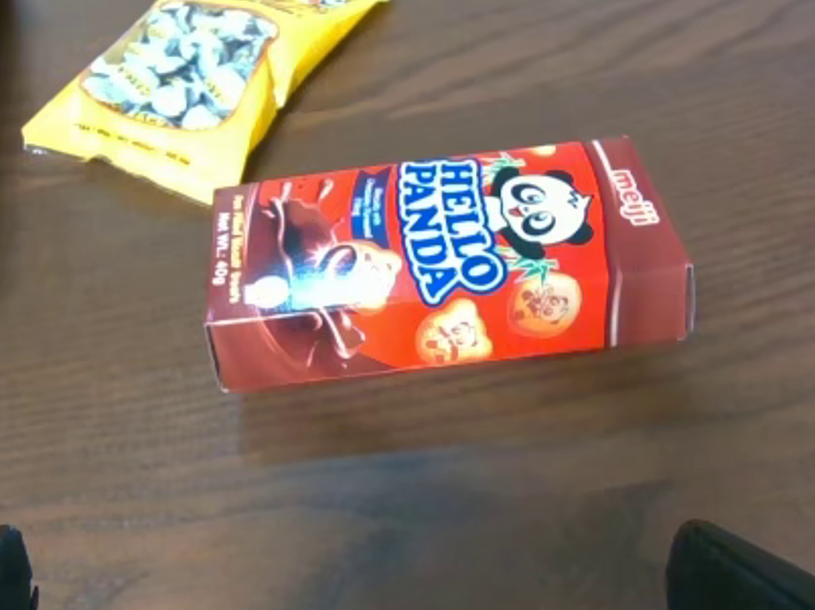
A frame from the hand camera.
Q1. Which image half, left or right, should the arm drop a lid in so it shares a side with the yellow packet at (167,110)?
A1. left

Q2. For the slowest grab of the yellow packet at (167,110), should the gripper parked at the right or left edge of the picture be used?
A2. right

